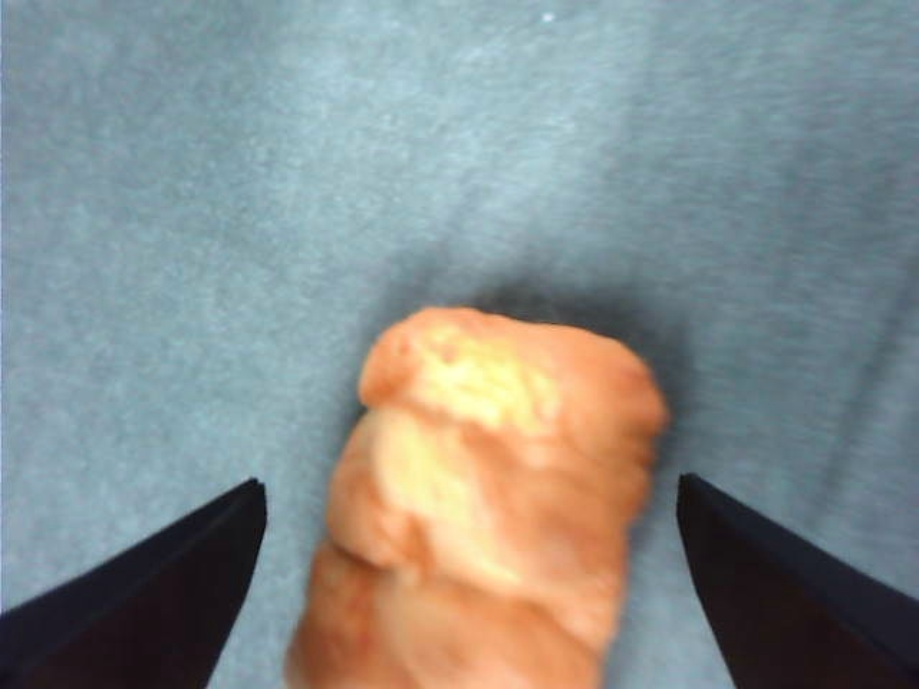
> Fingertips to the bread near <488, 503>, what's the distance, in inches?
approximately 0.8 inches
